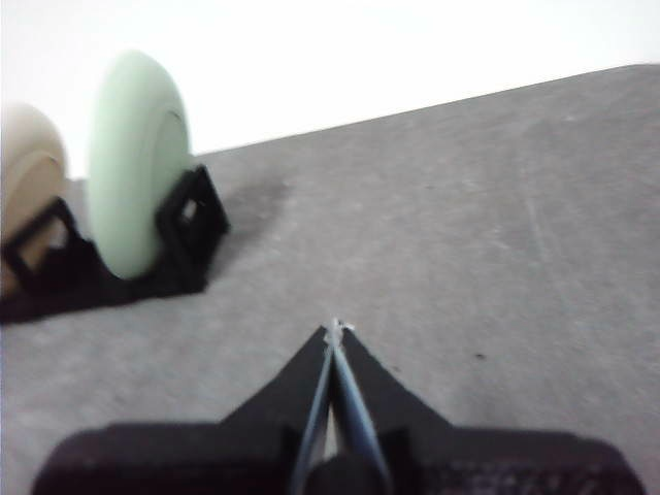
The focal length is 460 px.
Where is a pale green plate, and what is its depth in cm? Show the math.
Position in the image: (138, 154)
Edge pixels: (129, 277), (149, 57)
Size in pixels = √((149 - 129)² + (277 - 57)²) = 221 px
Physical size ≈ 18.2 cm
Depth = focal length · physical size / size in pixels = 460 · 18.2 / 221 = 37.9 cm
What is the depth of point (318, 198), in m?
0.531
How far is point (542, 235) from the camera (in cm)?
37.7
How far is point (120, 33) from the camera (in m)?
0.689
